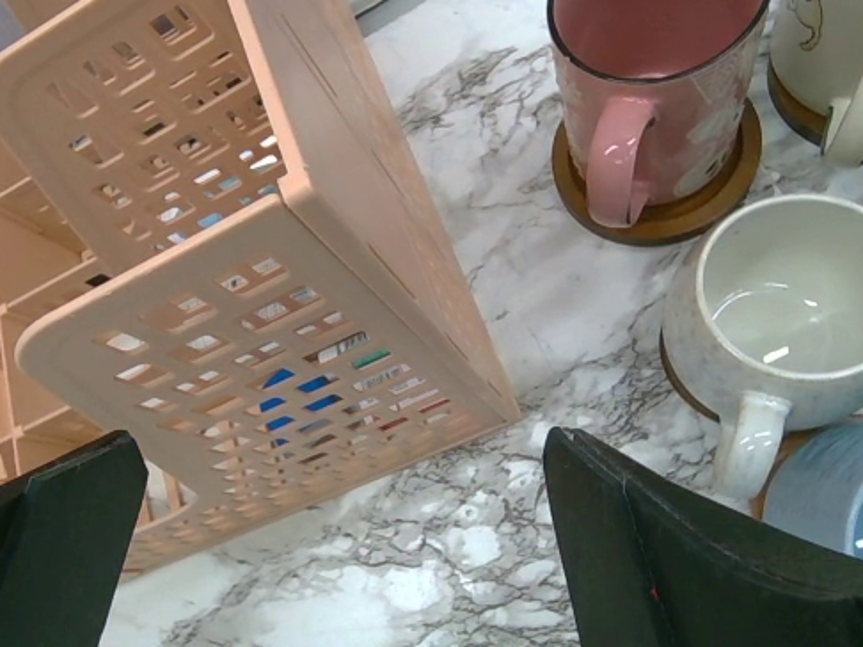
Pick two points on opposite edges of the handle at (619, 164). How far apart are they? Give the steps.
Actual size ≈ 5.2 cm
Endpoints: (616, 227), (624, 97)
Size in the image = sqrt((624 - 616)^2 + (227 - 97)^2) = 130 px
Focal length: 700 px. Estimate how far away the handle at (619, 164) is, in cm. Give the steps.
Distance from the camera = focal length * actual size / size in the image = 700 * 5.2 / 130 = 28.0 cm
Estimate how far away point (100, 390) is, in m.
0.19
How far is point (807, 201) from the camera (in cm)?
27.6
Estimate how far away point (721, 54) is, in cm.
26.5
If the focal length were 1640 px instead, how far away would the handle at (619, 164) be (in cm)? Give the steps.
Distance from the camera = focal length * actual size / size in the image = 1640 * 5.2 / 130 = 65.6 cm
